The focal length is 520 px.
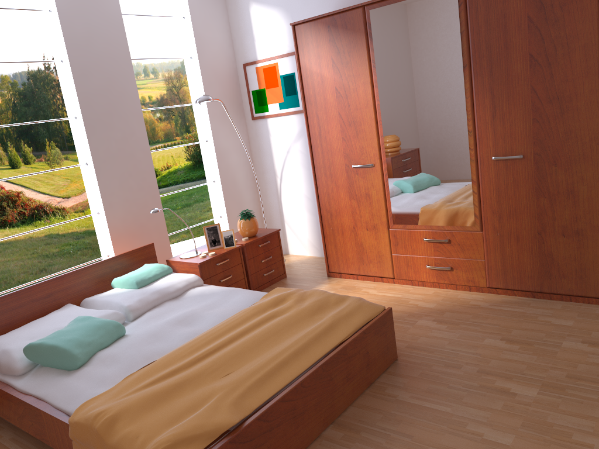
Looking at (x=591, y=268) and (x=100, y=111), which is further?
(x=100, y=111)

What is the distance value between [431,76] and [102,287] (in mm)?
2607

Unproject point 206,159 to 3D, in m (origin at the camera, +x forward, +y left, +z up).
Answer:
(4.79, 0.86, 0.60)

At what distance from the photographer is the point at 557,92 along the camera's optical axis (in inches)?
114

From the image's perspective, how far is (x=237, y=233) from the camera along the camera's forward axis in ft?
14.4

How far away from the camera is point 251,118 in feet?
16.1

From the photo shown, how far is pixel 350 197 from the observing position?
3.92 metres

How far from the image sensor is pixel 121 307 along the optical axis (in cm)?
312

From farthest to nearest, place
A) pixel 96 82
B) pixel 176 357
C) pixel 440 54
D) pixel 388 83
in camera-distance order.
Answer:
pixel 96 82 → pixel 388 83 → pixel 440 54 → pixel 176 357

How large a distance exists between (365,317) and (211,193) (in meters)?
2.64

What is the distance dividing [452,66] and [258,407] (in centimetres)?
234

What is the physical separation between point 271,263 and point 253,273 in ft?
0.70

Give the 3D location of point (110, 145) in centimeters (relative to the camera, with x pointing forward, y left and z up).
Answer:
(387, 141, 59)

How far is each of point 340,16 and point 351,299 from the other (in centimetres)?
199

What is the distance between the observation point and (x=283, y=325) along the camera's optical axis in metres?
2.60

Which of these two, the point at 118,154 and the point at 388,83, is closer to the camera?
the point at 388,83

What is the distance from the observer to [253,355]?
2.36 m

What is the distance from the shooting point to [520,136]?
307 cm

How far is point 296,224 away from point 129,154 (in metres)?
1.68

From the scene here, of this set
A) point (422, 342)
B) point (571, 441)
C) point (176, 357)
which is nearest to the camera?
point (571, 441)

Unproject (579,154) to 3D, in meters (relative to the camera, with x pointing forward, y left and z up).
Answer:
(2.91, -1.57, 0.39)

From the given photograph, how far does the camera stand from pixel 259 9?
179 inches
